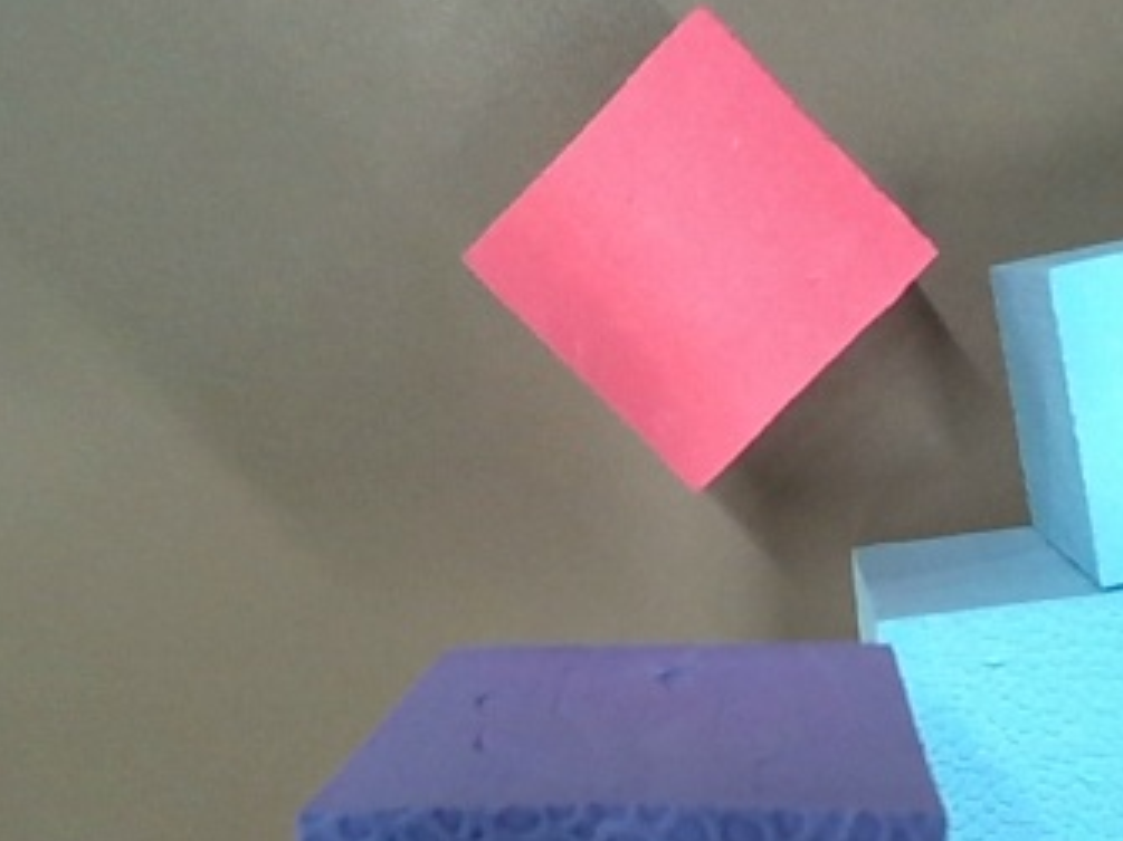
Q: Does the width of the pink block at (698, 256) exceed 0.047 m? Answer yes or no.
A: yes
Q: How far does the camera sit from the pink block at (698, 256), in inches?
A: 9 in from the camera.
